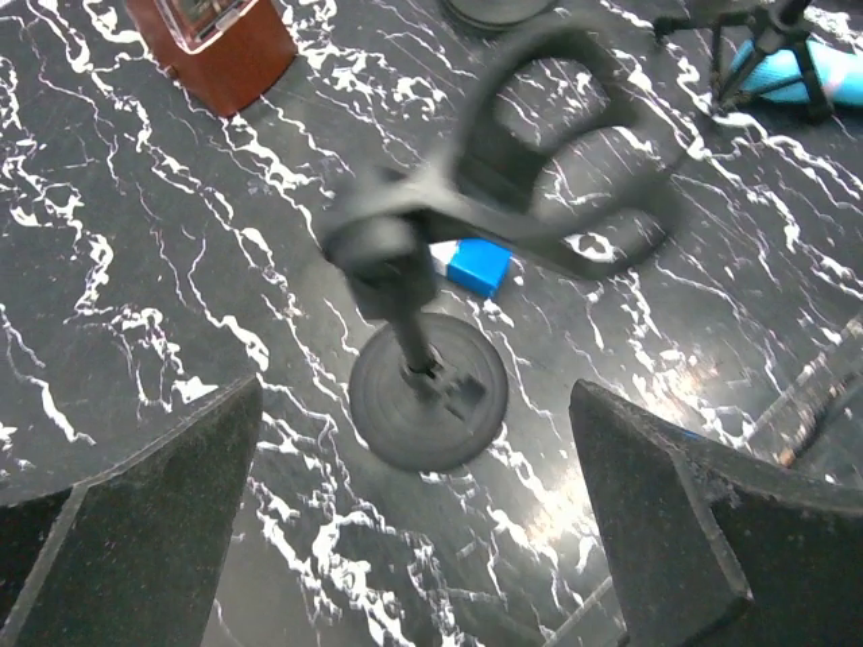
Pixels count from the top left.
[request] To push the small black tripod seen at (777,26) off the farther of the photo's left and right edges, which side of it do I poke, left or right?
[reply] Right
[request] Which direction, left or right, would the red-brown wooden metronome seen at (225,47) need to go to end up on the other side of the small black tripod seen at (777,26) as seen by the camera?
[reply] Right
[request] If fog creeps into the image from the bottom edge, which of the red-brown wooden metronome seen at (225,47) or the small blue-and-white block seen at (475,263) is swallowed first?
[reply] The small blue-and-white block
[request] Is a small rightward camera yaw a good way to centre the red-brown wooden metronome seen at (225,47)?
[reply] No
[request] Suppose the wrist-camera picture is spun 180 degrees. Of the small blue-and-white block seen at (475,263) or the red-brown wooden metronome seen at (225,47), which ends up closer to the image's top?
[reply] The small blue-and-white block
